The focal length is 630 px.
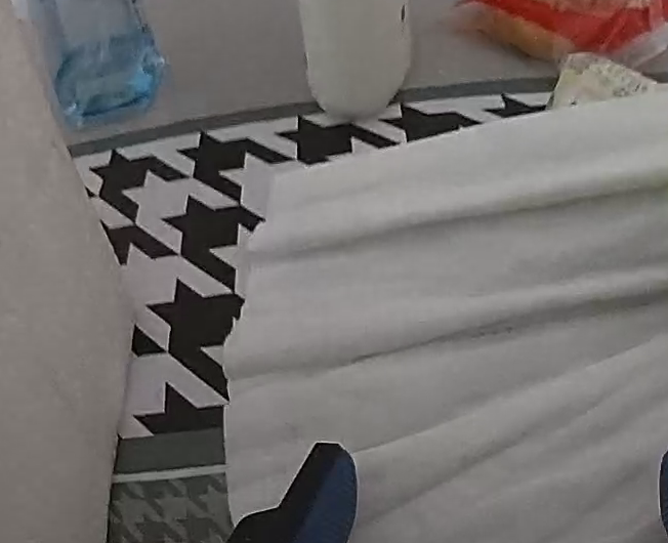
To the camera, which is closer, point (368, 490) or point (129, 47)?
point (368, 490)

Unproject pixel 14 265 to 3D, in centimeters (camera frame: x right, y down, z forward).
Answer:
(-6.2, -0.1, 11.0)

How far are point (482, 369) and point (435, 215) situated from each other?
0.040 metres

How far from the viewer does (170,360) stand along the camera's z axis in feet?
0.526

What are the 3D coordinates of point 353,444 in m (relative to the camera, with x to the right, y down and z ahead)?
(0.003, 0.038, 0.135)

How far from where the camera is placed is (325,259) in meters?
0.168

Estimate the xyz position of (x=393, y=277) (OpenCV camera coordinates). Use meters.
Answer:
(0.015, 0.001, 0.158)

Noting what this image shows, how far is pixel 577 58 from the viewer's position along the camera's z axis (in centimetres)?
16.6

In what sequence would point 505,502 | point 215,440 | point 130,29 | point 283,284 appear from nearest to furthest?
point 505,502
point 215,440
point 283,284
point 130,29

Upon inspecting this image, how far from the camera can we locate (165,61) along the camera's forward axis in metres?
0.258

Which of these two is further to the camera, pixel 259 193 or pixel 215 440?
pixel 259 193

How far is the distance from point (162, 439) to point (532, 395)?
88 millimetres

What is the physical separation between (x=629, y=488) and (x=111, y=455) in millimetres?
118

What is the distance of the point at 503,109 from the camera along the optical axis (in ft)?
0.682

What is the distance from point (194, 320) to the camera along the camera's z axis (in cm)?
16.8

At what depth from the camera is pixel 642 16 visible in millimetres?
202

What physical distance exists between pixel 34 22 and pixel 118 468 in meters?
0.165

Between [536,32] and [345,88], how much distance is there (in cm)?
7.7

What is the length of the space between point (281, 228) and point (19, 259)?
0.261 ft

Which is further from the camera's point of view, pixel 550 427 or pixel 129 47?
pixel 129 47

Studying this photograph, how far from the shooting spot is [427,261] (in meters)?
0.156

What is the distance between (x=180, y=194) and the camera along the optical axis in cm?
20.2

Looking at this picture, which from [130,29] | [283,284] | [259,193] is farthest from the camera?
[130,29]
